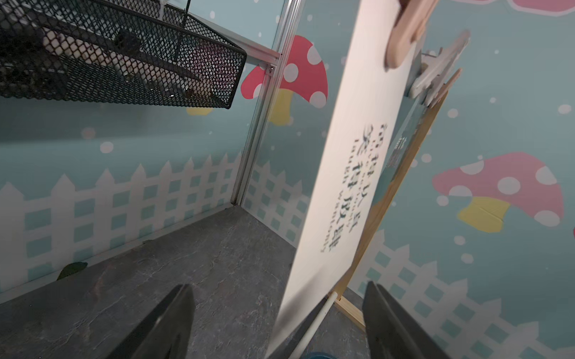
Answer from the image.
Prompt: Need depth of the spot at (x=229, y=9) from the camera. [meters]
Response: 0.466 m.

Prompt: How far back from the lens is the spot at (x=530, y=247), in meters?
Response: 0.475 m.

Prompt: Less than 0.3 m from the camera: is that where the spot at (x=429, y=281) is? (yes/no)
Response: No.

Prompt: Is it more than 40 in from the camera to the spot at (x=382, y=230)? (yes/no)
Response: No.

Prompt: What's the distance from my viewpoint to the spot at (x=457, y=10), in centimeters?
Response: 45.3 cm.

